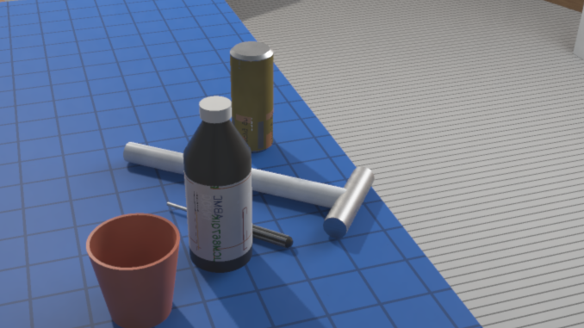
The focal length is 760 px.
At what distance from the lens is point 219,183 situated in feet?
2.352

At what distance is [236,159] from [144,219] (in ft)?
0.343

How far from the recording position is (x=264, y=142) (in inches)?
38.13

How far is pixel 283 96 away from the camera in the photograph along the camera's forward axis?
1113mm

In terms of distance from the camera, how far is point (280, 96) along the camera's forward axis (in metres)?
1.112

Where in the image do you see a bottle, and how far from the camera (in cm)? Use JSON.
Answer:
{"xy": [218, 190], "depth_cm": 72.1}

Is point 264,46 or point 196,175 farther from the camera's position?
point 264,46

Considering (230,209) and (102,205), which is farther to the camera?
(102,205)

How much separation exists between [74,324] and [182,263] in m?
0.129

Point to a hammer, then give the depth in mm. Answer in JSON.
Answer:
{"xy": [279, 186], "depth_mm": 876}

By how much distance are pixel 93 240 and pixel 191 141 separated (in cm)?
13.0

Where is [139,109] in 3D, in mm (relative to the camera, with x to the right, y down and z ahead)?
(-216, -77, 1072)

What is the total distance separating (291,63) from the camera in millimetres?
2839

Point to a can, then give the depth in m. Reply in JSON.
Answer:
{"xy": [252, 93], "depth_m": 0.927}

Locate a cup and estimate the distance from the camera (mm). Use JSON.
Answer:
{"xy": [137, 286], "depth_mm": 662}

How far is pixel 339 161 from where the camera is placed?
37.87 inches

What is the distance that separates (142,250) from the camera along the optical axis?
731mm

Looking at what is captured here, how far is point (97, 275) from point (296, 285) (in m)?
0.198

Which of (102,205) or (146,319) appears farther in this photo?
(102,205)

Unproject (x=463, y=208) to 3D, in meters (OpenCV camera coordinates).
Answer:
(0.456, 0.119, 2.056)

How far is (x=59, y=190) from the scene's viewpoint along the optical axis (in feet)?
2.934
